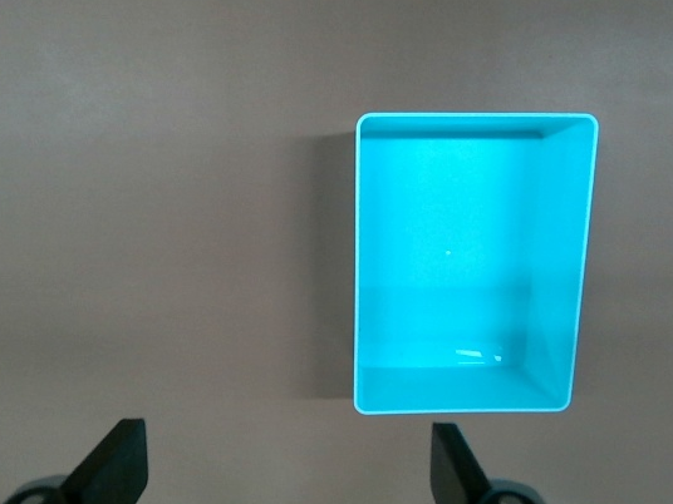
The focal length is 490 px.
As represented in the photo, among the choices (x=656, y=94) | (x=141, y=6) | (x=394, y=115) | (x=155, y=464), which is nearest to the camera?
(x=394, y=115)

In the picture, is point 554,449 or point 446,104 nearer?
point 446,104

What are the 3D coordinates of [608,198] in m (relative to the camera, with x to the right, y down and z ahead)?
(0.330, -0.065, 0.594)

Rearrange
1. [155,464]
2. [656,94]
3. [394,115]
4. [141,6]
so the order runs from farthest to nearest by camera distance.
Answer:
1. [155,464]
2. [656,94]
3. [141,6]
4. [394,115]

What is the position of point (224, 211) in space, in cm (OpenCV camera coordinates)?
(-13.5, -4.9, 57.9)

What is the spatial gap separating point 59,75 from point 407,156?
0.410 m

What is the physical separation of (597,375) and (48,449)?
0.727 metres

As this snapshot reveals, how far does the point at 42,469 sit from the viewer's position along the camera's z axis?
630 mm

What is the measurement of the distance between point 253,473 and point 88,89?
521 mm

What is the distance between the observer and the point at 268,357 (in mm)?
614

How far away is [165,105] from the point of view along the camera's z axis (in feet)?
1.820

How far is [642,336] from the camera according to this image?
0.627 meters

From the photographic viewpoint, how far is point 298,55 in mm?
551

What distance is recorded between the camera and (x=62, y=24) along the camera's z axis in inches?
21.04

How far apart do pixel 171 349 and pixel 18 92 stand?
0.350m

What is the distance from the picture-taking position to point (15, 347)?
599mm

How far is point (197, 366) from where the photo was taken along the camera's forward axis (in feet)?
2.009

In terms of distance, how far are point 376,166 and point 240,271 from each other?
0.207 m

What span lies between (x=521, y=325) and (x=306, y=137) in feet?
1.173

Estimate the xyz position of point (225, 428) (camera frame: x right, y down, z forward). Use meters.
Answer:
(-0.146, 0.231, 0.629)

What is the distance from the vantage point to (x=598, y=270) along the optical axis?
609 mm

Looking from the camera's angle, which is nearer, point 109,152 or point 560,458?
point 109,152

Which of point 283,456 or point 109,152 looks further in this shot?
point 283,456
